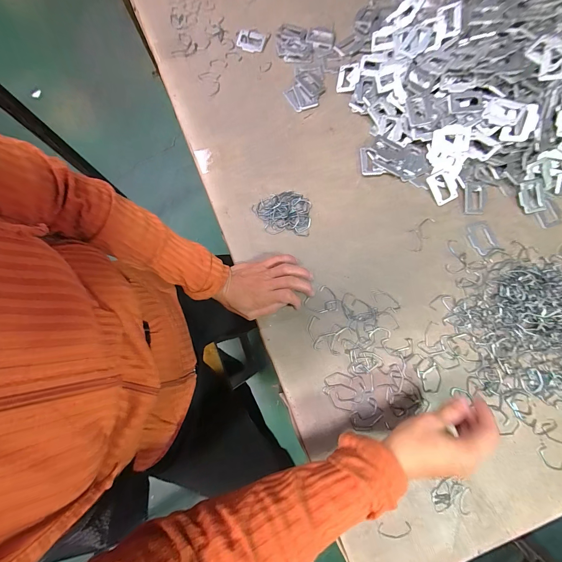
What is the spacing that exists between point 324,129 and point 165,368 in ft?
1.47

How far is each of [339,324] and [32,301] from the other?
0.34 metres

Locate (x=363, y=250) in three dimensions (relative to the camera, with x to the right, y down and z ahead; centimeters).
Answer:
(12.8, -4.8, 43.4)

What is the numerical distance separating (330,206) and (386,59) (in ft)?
0.94

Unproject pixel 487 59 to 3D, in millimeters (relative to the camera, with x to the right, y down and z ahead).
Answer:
(320, -344, 431)

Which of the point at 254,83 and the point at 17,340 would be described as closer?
the point at 17,340

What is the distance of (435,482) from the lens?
1.224ft

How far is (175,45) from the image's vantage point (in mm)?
512

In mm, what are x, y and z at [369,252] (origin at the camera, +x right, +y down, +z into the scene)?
(138, -44, 433)

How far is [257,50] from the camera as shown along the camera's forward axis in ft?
1.71

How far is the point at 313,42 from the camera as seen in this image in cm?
51.6

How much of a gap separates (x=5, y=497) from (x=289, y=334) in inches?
12.26

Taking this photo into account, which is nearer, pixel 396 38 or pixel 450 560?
pixel 450 560

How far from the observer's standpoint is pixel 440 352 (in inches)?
15.88

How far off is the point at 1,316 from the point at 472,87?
2.093 ft

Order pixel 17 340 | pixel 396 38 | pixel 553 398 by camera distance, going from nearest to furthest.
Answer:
pixel 17 340
pixel 553 398
pixel 396 38

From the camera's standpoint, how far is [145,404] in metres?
0.29

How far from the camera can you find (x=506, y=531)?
0.36 metres

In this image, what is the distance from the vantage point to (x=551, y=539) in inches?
47.99

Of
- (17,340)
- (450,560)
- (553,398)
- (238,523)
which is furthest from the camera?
(553,398)

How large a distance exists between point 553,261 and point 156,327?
23.21 inches

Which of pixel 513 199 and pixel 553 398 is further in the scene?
pixel 513 199

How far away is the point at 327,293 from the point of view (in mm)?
423
